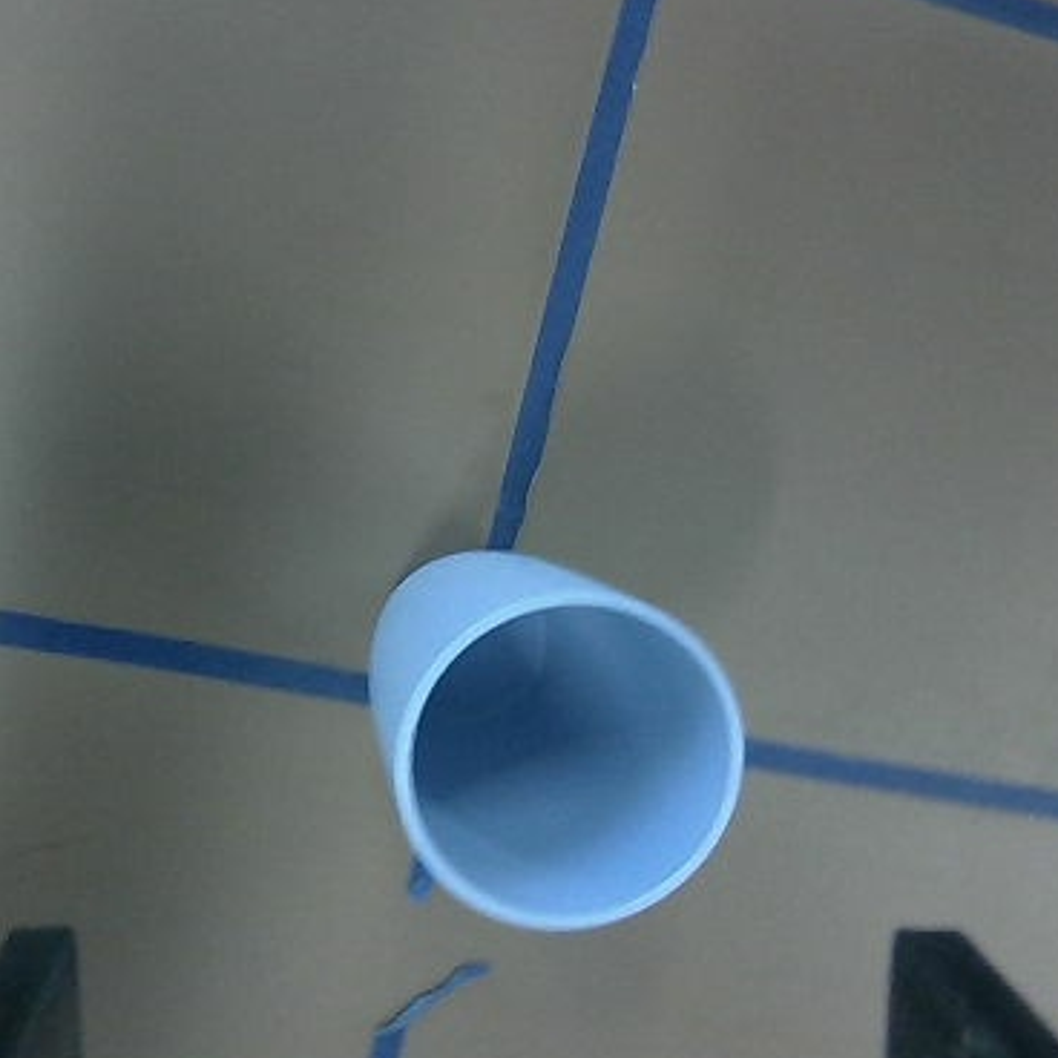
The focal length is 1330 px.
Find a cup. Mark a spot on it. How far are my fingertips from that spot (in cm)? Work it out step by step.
Where the fingertips would meet: pixel (473, 963), depth ~ 16.0 cm
Cup: pixel (556, 725), depth ~ 38.4 cm
Ahead = object depth - fingertip depth = 38.4 - 16.0 = 22.4 cm
Right of the fingertips ~ 4.1 cm
Down from the fingertips ~ 1.2 cm
Total distance = sqrt(ahead**2 + right**2 + down**2) = sqrt(22.4**2 + 4.1**2 + 1.2**2) = 22.8 cm
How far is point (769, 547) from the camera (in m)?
0.406
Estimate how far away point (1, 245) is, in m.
0.358
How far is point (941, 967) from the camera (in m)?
0.134
